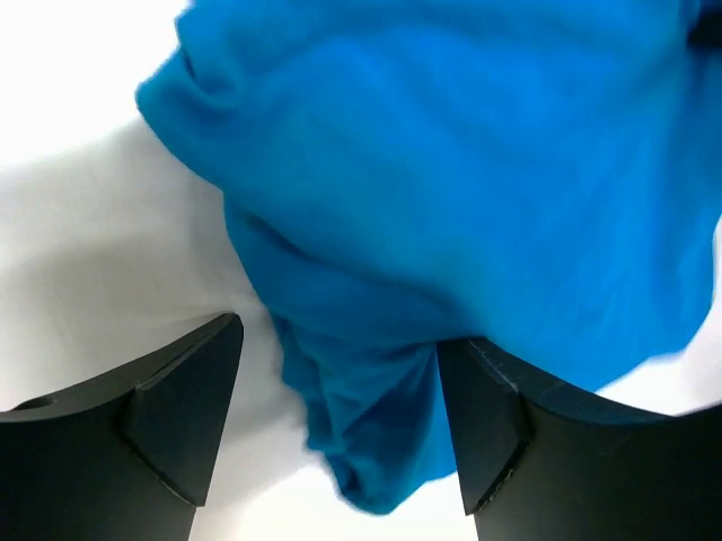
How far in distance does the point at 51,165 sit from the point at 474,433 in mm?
125

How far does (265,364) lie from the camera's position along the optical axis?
161mm

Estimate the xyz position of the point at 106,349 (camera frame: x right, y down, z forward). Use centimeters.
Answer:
(-7.6, 2.3, 13.7)

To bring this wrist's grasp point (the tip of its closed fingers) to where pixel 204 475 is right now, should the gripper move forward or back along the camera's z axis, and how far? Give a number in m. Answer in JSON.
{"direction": "back", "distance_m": 0.033}

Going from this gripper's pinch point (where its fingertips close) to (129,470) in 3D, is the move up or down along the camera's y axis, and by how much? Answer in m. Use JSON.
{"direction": "down", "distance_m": 0.018}

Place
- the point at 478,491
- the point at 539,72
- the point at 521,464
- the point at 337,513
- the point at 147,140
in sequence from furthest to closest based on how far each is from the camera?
the point at 337,513
the point at 539,72
the point at 147,140
the point at 478,491
the point at 521,464

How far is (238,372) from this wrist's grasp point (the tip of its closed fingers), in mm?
41

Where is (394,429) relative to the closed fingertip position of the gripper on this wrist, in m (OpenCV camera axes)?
(0.020, 0.036, 0.001)

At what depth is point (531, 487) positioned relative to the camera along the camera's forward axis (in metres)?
0.07

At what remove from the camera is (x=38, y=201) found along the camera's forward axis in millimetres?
115

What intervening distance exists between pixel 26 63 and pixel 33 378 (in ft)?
0.29

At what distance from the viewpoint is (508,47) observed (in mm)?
139

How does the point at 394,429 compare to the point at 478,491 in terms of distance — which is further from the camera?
the point at 394,429

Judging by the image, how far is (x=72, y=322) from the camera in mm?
130

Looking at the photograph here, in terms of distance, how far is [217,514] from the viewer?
0.18 metres

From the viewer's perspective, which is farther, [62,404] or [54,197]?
[54,197]

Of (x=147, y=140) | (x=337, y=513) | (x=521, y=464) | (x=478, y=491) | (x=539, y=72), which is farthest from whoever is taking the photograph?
(x=337, y=513)

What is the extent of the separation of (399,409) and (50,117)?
0.429 ft

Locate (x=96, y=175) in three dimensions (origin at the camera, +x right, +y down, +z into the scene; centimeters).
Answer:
(-6.9, -2.7, 11.8)

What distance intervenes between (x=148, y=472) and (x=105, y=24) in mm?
104

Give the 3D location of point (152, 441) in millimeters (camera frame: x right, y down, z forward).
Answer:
(-39, 33, 87)

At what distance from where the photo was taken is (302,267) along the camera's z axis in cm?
12.7

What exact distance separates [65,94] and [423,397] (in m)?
0.13

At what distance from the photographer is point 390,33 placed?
0.397 ft

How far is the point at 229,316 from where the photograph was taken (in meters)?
0.14

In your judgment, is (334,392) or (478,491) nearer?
(478,491)

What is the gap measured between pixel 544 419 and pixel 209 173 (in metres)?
0.09
